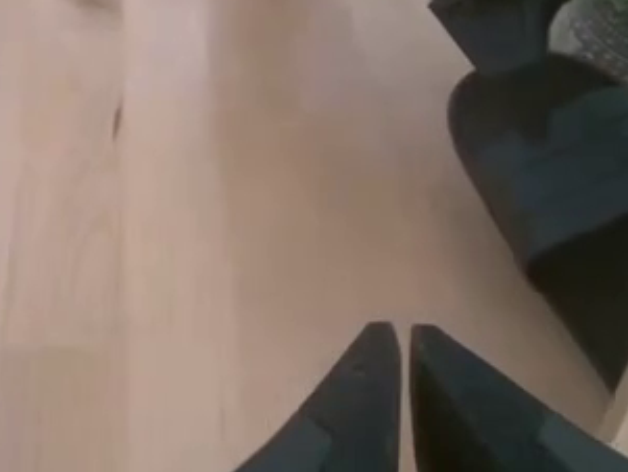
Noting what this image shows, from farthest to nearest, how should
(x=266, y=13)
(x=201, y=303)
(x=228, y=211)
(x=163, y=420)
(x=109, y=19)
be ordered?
(x=266, y=13), (x=109, y=19), (x=228, y=211), (x=201, y=303), (x=163, y=420)

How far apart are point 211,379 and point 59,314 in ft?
0.22

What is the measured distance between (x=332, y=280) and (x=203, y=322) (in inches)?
2.60

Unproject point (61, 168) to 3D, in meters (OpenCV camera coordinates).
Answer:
(-0.119, -0.032, 0.324)

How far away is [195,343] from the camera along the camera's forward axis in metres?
0.29

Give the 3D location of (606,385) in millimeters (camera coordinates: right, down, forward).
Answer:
(146, 75, 328)

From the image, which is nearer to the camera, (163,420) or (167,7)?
(163,420)

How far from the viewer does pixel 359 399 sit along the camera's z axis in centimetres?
7.3

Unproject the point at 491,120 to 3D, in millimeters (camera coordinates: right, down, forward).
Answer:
(89, -58, 335)

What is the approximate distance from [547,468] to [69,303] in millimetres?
258

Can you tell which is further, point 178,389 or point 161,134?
point 161,134

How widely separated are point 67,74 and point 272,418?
212 mm

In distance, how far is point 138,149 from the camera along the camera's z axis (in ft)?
1.12

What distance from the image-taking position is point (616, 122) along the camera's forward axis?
31.9cm

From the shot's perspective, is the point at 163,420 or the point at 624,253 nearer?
the point at 163,420

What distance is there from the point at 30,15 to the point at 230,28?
111mm

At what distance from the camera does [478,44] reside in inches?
12.45

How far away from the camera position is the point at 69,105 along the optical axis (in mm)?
348

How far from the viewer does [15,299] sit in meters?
0.28

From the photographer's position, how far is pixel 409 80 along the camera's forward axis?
42.8cm

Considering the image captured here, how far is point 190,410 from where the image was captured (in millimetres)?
272

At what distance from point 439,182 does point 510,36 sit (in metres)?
0.10

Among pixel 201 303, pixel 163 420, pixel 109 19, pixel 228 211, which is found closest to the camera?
pixel 163 420
